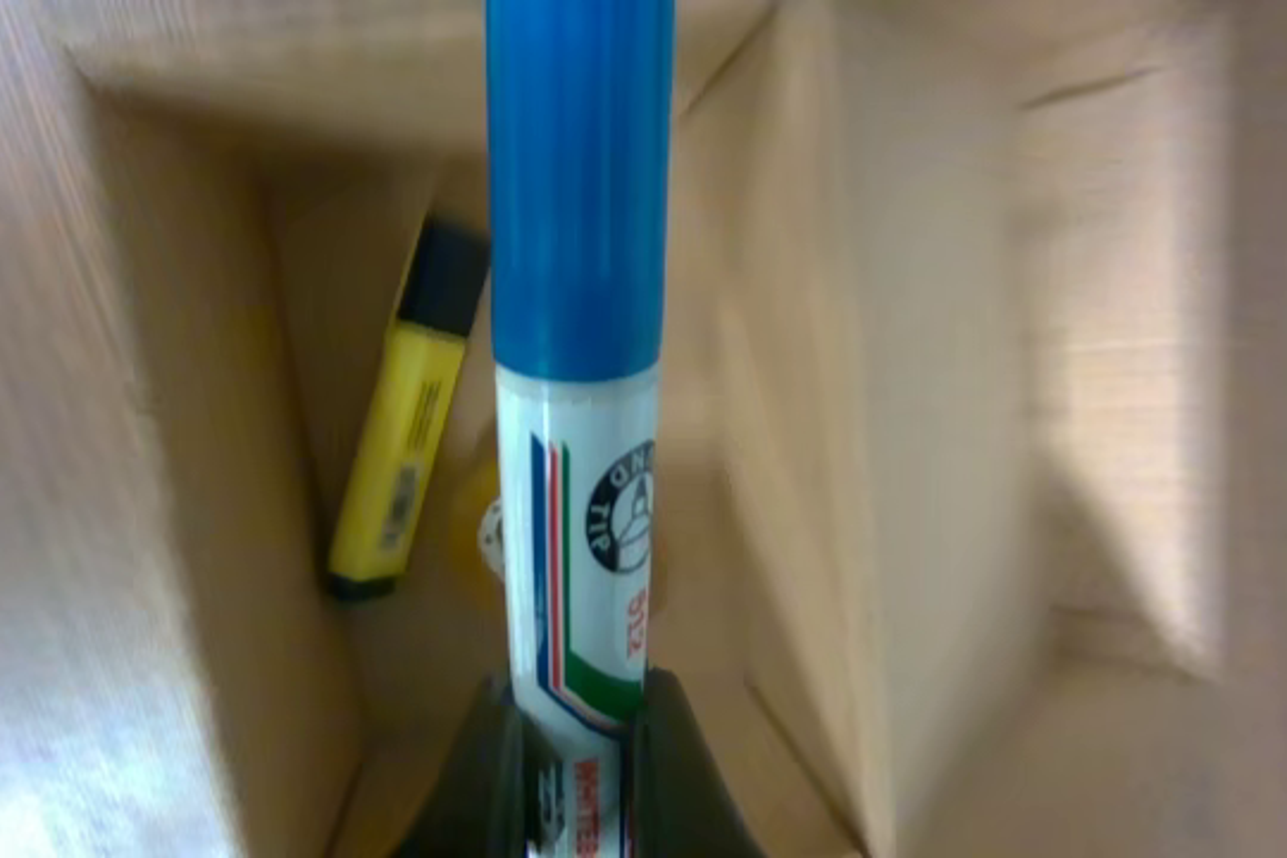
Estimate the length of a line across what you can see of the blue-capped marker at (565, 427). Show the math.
True size ≈ 1.5 cm
Edge pixels: (499, 427), (654, 427)
Apparent size = 654 − 499 = 155 px
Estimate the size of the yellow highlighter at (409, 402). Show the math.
True size ≈ 11.5 cm
Edge pixels: (354, 600), (458, 228)
Apparent size = √((458 − 354)² + (600 − 228)²) = 386 px
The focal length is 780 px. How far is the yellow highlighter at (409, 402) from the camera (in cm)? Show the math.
Distance from the camera = focal length × true size ÷ apparent size = 780 × 11.5 ÷ 386 = 23.2 cm
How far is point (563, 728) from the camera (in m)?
0.079
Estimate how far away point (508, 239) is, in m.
0.068
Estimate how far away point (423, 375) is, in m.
0.225
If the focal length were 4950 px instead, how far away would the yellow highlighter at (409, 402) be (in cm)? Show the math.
Distance from the camera = focal length × true size ÷ apparent size = 4950 × 11.5 ÷ 386 = 147.5 cm
